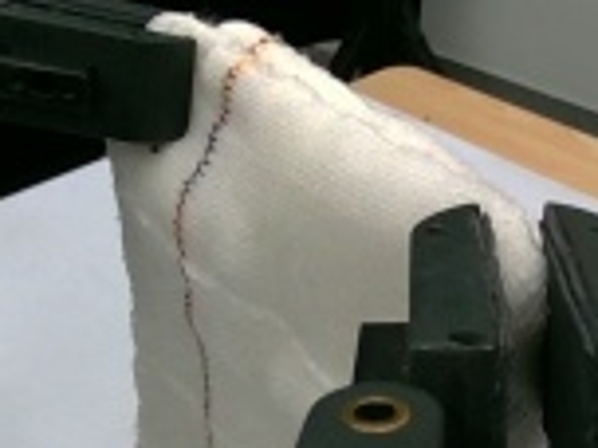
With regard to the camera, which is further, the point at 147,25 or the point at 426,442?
the point at 147,25

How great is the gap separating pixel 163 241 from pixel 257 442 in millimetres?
50

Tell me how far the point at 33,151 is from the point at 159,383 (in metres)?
1.666

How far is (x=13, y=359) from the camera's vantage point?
0.454m

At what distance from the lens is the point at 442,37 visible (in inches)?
78.16

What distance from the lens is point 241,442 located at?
200 mm

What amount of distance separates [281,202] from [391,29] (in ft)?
5.157

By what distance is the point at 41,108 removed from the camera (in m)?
0.185

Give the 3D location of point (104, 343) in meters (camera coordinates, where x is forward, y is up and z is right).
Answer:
(0.457, -0.061, -0.096)

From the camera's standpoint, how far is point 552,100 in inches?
68.99

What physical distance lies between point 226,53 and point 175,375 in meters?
0.079

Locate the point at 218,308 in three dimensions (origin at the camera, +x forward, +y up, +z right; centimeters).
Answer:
(19.0, -1.8, -1.6)

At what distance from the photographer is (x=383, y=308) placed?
0.152 meters

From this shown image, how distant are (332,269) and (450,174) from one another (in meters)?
0.037

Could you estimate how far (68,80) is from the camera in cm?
18.2

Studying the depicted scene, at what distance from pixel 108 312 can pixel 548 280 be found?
405mm

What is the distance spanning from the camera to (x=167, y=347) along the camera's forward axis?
210 millimetres

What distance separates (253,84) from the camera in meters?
0.174

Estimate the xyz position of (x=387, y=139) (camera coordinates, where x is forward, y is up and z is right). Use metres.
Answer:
(0.150, 0.015, 0.016)
